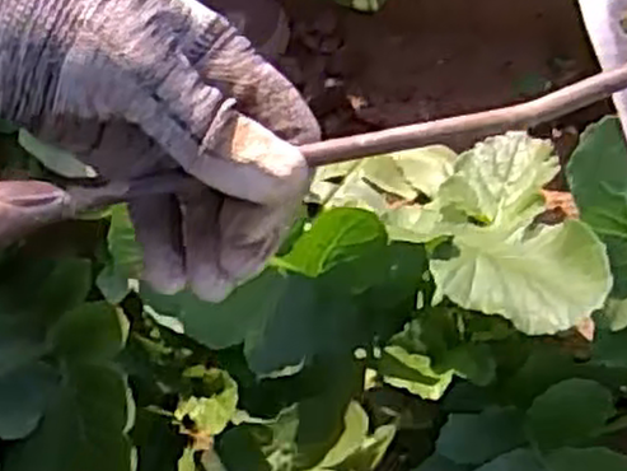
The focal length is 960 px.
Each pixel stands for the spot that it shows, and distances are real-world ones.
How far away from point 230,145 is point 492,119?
0.09m

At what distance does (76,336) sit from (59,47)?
0.748 ft

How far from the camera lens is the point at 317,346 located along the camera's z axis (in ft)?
1.49

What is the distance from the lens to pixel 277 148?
28.6cm

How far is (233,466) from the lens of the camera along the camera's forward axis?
46.2cm

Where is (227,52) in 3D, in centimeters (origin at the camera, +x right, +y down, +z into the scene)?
(-2.7, -5.8, 30.0)

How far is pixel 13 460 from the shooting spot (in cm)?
44.8

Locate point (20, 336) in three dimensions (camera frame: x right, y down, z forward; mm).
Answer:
(-147, 51, 477)

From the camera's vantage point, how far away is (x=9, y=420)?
44.6 centimetres

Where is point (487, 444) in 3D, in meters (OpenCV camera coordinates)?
(0.083, 0.100, 0.461)

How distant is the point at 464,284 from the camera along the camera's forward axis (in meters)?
0.41

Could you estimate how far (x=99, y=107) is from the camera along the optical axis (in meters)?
0.27

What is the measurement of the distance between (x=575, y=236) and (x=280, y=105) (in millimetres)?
180

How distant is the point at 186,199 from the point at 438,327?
0.18m

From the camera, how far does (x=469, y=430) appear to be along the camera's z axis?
0.46m

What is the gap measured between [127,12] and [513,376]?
28.8 centimetres

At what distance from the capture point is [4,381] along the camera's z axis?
17.94 inches
